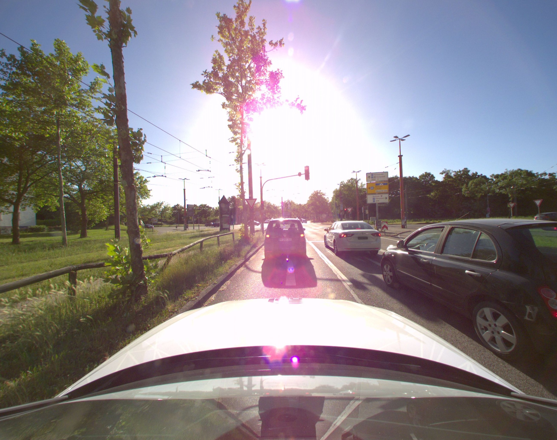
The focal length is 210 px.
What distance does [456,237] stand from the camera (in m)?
3.20

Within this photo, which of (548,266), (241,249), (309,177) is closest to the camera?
(548,266)

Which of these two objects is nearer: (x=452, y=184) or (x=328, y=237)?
(x=328, y=237)

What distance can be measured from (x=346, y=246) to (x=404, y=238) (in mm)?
3948

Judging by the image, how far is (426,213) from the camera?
6247 centimetres

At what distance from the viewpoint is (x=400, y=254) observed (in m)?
4.21

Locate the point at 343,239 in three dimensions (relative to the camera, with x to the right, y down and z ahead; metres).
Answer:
(2.43, 0.81, 8.33)

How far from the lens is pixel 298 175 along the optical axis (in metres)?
17.2

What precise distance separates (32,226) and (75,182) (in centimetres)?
3028

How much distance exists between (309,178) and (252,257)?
33.6 feet

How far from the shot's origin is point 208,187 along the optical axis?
2200cm

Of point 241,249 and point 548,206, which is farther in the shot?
point 548,206

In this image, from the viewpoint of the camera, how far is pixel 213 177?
22.0 meters

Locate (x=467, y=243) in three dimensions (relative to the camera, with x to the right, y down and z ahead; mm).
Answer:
(2759, 368, 3110)

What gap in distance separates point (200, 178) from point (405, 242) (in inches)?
878

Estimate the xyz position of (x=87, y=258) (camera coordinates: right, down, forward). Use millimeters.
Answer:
(-7909, 1572, 8449)

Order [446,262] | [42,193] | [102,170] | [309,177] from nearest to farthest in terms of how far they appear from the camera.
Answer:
[446,262]
[309,177]
[102,170]
[42,193]

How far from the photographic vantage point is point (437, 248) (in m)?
3.34

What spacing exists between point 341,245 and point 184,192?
51015 millimetres

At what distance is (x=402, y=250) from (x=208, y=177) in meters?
21.4

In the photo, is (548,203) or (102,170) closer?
(102,170)

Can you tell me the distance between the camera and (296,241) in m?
8.14

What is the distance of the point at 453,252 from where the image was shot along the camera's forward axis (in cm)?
329
